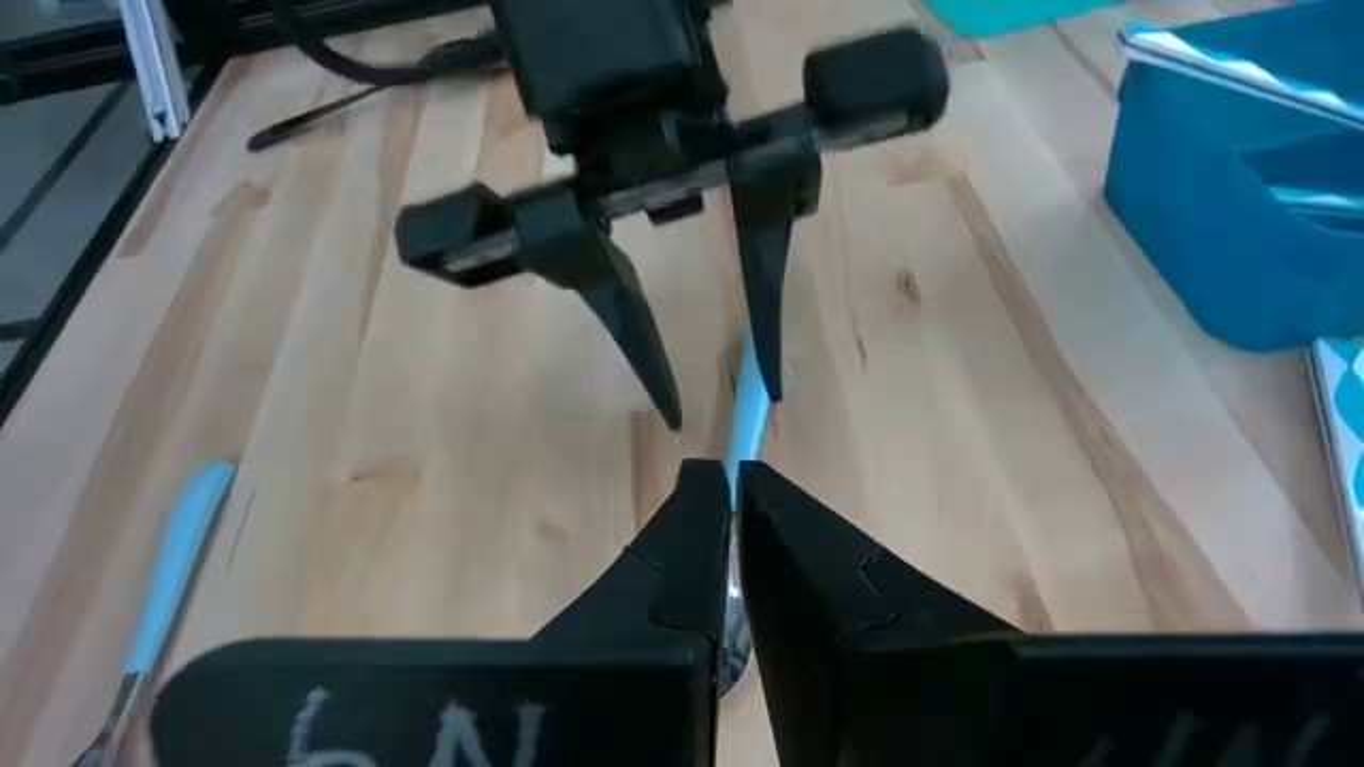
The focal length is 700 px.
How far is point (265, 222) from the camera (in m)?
0.41
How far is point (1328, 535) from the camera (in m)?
0.22
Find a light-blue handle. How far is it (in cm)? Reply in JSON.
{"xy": [201, 497], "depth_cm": 28.8}
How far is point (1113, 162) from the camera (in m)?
0.30
